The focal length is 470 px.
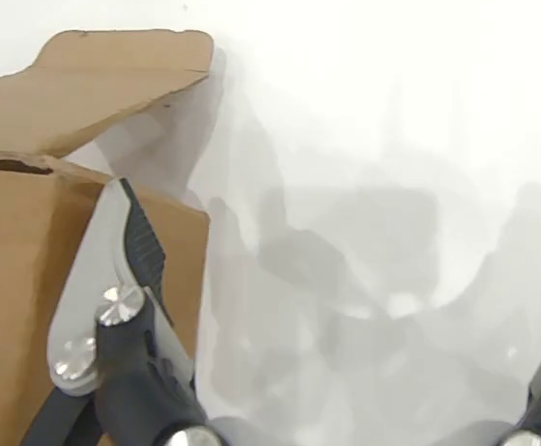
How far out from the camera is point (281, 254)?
18.2 cm

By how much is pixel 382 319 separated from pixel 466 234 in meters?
0.044

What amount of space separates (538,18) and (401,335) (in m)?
0.138

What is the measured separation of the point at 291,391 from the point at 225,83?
0.125 meters

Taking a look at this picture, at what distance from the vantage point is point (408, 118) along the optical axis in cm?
17.5

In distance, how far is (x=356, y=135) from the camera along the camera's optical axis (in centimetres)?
18.0

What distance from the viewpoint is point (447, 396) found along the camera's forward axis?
0.522 feet

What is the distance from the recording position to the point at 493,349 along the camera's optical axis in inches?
6.16

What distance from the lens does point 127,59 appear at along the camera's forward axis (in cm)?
19.5

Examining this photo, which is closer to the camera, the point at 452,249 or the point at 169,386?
the point at 169,386

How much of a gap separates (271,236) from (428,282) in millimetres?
61

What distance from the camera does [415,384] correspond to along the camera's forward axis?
162 mm

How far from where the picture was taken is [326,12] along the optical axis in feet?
0.628

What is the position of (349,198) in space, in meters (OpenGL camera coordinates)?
(0.033, 0.009, -0.178)

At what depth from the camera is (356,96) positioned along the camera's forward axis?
0.182 metres

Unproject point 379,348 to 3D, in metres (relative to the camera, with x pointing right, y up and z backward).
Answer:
(0.041, -0.045, -0.168)

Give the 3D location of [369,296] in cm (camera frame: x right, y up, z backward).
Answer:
(3.8, -2.7, -17.1)

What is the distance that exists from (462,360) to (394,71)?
0.113 meters

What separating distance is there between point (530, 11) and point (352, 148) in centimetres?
9.5

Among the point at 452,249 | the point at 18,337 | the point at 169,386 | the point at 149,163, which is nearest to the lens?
the point at 169,386

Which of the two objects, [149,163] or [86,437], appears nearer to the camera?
[86,437]

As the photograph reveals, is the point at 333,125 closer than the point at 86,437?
No

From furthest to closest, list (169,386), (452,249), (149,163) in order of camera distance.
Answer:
(149,163), (452,249), (169,386)
